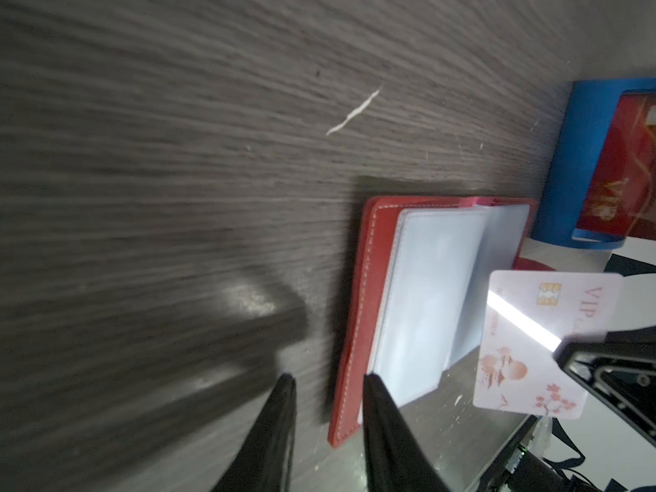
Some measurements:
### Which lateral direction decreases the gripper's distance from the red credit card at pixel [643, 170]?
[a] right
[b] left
a

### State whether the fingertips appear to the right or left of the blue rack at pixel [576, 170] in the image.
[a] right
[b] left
b

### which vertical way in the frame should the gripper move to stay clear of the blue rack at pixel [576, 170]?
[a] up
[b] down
b

